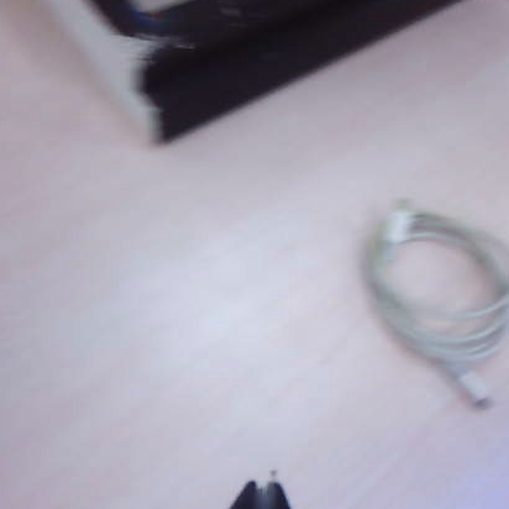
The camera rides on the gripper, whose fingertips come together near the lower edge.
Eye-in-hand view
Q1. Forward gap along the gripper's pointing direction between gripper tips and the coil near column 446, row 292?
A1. About 19.4 cm.

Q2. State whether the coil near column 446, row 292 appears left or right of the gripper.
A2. Right.

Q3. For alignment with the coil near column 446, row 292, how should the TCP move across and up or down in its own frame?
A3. 7.6 cm to the right, then 7.7 cm down.

